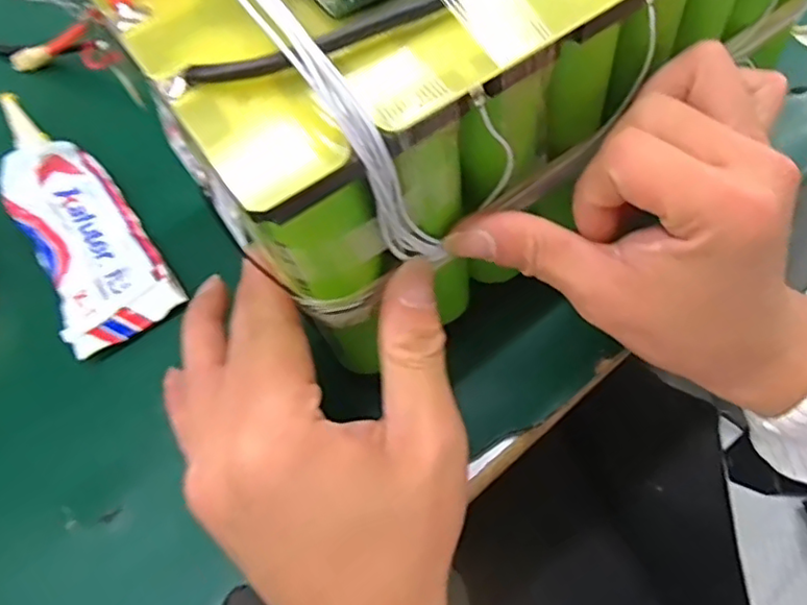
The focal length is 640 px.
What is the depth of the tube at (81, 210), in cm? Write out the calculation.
Opposite edges: (0, 93), (147, 329)
Real size ~ 13.5 cm
Size in the image = sqrt((147 - 0)**2 + (329 - 93)**2) = 278 px
Depth = focal length * real size / size in the image = 640 * 13.5 / 278 = 31.1 cm
